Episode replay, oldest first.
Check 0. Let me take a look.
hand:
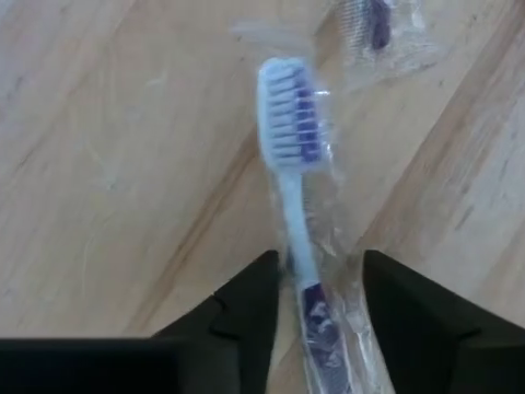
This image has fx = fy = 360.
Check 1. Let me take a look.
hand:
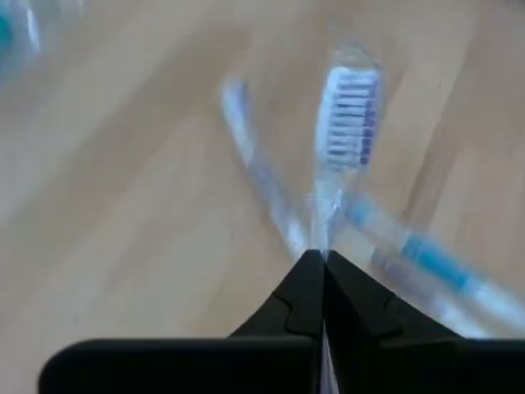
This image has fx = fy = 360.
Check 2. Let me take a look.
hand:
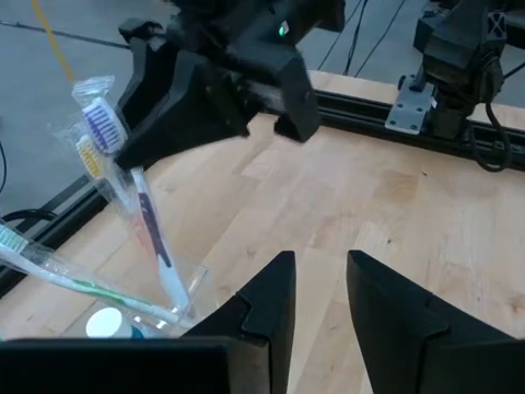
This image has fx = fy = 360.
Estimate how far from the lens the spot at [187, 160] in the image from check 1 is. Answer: 10.4 in
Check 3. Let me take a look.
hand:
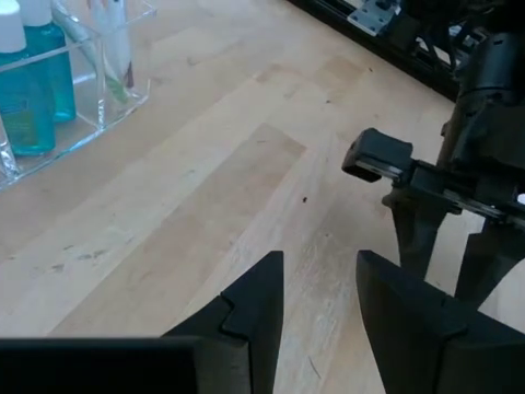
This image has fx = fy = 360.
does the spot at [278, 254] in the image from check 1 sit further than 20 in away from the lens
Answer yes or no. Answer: no
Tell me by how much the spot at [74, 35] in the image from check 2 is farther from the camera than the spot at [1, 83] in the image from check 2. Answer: 25.2 in
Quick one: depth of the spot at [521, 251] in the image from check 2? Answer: 13.9 in
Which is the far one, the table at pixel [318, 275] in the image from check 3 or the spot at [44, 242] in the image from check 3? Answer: the table at pixel [318, 275] in the image from check 3
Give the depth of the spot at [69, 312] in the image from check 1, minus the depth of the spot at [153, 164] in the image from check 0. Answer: 4.8 in
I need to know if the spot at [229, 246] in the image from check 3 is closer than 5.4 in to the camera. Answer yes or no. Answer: no
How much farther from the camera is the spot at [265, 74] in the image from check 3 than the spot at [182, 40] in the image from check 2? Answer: 6.3 in
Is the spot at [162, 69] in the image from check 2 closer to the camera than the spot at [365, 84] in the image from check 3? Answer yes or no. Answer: yes
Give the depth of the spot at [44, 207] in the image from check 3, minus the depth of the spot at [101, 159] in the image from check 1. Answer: -1.4 in
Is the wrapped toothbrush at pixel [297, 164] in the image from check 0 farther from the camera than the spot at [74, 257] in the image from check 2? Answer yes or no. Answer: no
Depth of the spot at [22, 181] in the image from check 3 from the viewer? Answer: 9.0 in
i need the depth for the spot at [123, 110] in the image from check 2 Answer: 9.0 in
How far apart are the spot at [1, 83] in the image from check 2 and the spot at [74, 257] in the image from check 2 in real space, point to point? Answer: 113.0 in
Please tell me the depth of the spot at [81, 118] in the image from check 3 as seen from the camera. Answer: 10.3 in
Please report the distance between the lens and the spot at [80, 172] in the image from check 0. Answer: 3.7 in
